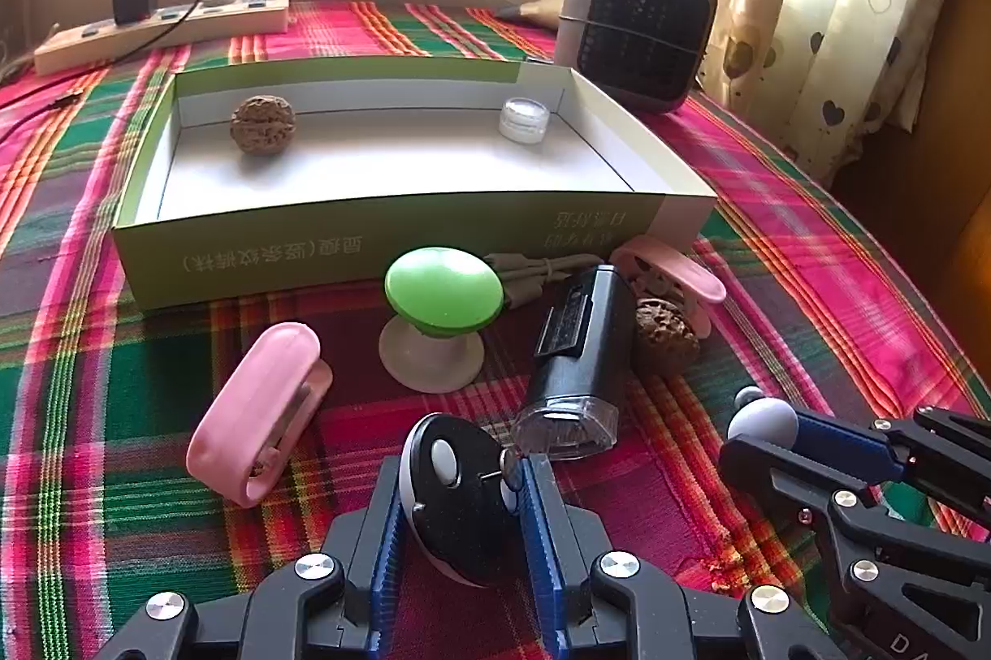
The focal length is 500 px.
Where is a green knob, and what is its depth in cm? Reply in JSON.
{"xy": [443, 291], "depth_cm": 13.7}
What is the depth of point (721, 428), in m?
0.162
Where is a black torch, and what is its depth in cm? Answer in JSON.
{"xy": [576, 374], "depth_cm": 13.1}
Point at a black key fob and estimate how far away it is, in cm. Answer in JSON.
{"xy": [454, 513], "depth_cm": 10.1}
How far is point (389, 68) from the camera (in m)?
0.249
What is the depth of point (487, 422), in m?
0.148
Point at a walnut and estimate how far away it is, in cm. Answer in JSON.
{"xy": [262, 123], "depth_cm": 20.1}
